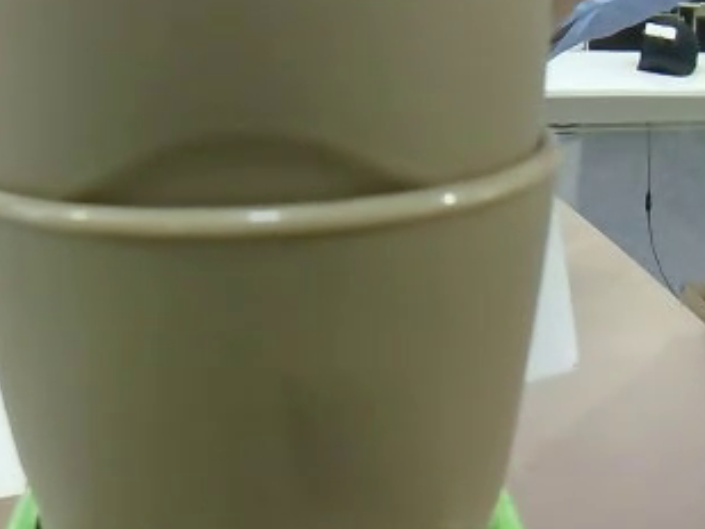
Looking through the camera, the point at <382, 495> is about 8.7 cm away.
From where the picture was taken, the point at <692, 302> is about 234.8 cm away.
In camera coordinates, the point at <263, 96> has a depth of 6.7 cm.
